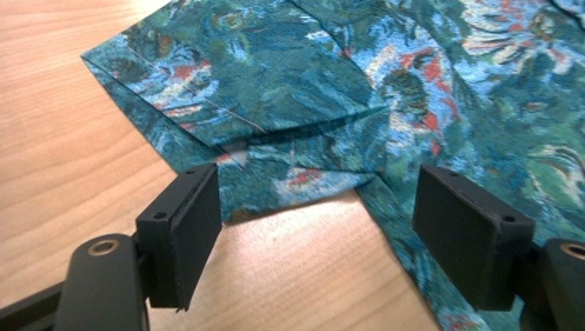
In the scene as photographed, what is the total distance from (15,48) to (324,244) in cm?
18.9

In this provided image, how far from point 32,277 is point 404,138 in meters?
0.163

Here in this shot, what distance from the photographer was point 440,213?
8.3cm

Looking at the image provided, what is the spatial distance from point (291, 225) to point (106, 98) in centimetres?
11.1

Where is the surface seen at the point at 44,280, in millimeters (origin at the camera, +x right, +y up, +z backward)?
(-89, -42, -107)

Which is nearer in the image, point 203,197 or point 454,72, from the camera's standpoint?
point 203,197

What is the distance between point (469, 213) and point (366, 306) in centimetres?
5.9

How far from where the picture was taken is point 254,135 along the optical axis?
14.0 centimetres

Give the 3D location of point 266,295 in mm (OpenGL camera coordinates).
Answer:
(-9, -48, -110)

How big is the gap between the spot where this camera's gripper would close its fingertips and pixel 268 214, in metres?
0.026

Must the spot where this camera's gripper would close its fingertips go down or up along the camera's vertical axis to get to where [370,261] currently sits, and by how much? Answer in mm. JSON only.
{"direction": "down", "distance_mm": 31}

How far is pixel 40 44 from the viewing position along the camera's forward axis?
0.161m

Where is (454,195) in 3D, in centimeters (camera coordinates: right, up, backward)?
(4.2, -0.8, -7.7)

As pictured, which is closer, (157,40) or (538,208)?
(538,208)

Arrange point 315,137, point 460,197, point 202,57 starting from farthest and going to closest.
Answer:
point 202,57, point 315,137, point 460,197

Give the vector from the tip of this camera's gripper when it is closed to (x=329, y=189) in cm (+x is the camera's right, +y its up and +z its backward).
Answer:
(0.7, -0.3, -1.8)

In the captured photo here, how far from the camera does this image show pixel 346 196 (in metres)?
0.131

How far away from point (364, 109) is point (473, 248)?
96 mm

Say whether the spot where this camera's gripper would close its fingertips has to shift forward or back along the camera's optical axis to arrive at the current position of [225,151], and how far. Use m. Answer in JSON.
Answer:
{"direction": "forward", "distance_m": 0.023}

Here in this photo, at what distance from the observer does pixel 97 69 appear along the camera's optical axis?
155 mm

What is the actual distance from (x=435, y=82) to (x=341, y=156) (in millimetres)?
76

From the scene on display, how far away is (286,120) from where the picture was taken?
0.472 ft

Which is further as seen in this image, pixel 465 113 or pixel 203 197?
pixel 465 113

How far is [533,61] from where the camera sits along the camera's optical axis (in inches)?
7.04

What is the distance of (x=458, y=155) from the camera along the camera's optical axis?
0.142 meters

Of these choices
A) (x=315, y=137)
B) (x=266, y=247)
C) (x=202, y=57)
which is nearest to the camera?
(x=266, y=247)

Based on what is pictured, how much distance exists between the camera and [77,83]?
150 millimetres
